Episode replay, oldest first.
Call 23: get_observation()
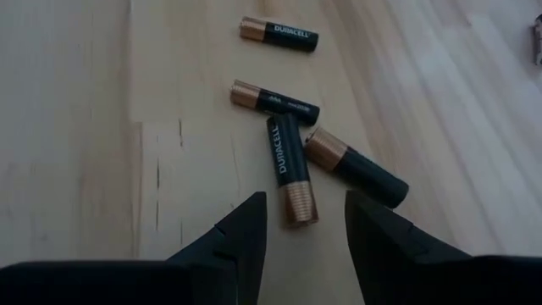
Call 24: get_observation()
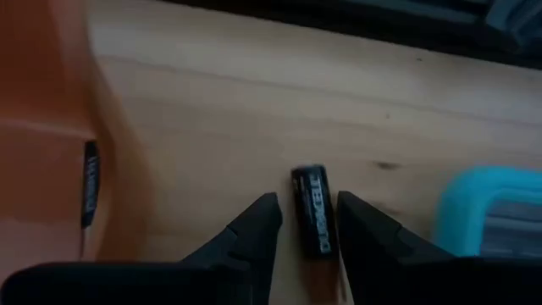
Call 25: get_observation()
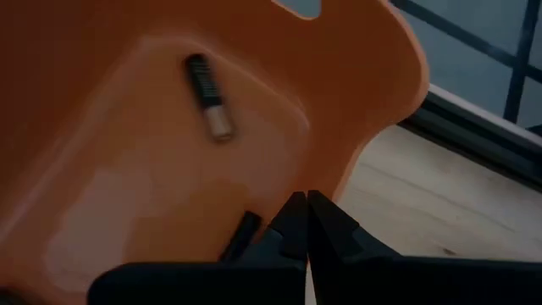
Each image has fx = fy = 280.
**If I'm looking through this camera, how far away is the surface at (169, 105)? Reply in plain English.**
Its depth is about 15.2 cm.

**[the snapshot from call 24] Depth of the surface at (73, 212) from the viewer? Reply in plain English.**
About 9.2 cm from the camera.

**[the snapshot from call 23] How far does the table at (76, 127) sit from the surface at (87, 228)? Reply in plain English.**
My estimate is 4.2 cm.

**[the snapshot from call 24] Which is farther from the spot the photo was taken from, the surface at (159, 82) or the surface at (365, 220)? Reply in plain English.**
The surface at (159, 82) is the more distant one.

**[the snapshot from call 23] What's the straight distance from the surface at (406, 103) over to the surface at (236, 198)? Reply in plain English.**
Around 10.9 cm, point to point.

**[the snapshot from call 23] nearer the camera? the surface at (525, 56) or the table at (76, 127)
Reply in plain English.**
The table at (76, 127) is closest.

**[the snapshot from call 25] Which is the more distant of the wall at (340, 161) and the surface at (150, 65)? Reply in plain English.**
That's the surface at (150, 65).

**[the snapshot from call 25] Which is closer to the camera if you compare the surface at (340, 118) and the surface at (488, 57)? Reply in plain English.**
The surface at (340, 118) sits closer.

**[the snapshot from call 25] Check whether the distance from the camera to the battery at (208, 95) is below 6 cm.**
no

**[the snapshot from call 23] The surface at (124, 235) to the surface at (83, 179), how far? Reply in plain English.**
Close to 2.8 cm.

